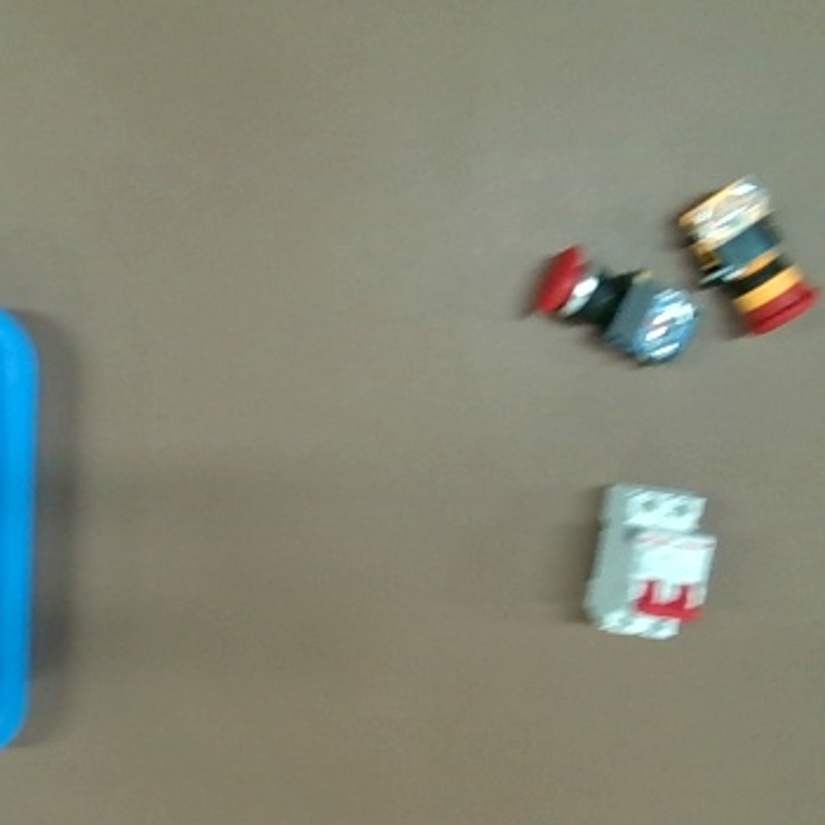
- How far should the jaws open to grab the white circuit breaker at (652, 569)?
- ~0.059 m.
